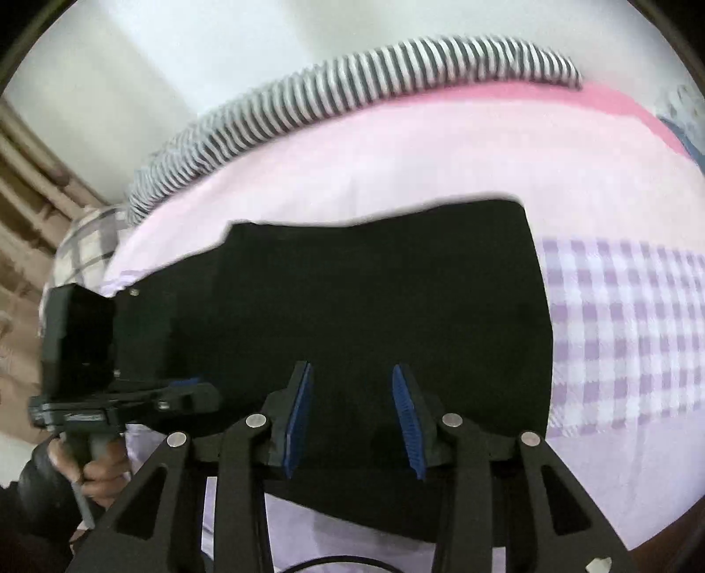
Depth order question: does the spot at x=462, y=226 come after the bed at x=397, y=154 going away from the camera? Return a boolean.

false

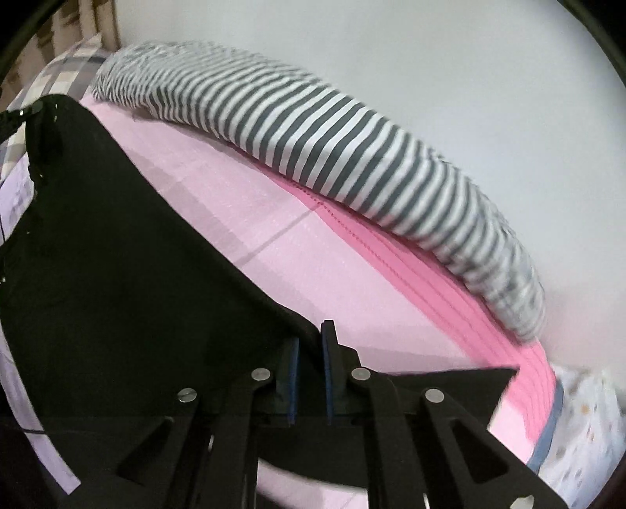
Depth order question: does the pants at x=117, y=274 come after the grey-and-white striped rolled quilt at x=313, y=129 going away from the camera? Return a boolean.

false

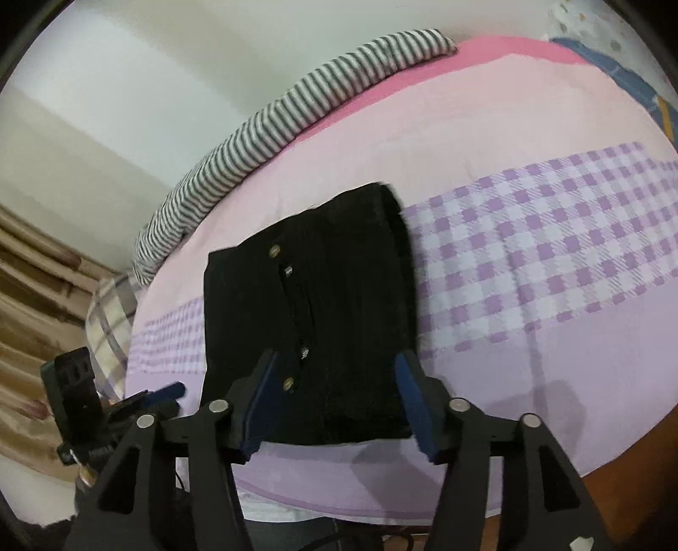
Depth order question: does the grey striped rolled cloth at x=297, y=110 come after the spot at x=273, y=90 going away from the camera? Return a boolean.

false

